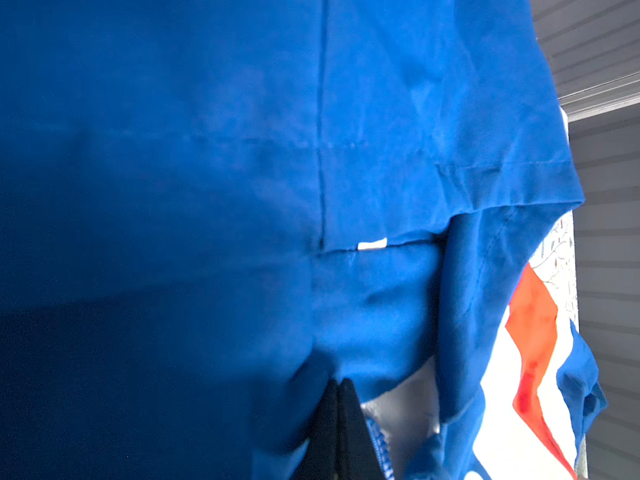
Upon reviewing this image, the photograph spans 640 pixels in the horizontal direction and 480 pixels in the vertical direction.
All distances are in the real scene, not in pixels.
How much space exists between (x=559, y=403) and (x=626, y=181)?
0.451 m

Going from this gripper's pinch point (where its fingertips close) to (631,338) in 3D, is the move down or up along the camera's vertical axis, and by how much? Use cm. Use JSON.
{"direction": "down", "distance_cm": 11.5}

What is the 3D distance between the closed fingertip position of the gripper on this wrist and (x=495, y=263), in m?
0.096

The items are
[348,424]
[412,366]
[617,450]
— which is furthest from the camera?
[617,450]

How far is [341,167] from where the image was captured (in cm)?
7.3

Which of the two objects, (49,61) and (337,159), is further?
(337,159)

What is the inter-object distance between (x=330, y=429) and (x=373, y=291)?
0.044m

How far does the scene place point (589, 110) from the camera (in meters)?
0.467

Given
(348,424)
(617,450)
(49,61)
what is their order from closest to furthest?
(49,61), (348,424), (617,450)

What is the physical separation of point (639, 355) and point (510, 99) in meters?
0.632

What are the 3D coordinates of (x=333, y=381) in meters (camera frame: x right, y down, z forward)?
(0.005, 0.044, 0.089)

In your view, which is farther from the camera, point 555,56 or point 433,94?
point 555,56

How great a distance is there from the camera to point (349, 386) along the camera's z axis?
86mm

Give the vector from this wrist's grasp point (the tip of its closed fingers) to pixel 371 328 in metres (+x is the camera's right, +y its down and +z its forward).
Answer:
(0.013, -0.019, 0.005)

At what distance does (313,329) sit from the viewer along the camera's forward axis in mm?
87

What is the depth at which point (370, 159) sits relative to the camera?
78mm

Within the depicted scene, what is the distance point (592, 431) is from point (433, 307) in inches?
27.23

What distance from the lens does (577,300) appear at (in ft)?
1.641

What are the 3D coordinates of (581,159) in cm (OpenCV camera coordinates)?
(50.3, -14.6, 48.4)

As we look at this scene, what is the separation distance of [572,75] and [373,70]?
0.552m

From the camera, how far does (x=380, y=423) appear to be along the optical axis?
0.110 meters

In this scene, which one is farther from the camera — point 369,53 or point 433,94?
point 433,94

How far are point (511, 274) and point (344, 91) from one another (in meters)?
0.118

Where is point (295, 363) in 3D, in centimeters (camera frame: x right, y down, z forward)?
(-0.7, 3.6, 8.4)

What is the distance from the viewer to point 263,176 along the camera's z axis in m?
0.064

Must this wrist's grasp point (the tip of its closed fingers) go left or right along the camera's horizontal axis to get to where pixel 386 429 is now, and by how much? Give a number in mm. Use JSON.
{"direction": "right", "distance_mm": 22}

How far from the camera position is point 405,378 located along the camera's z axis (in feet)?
0.385
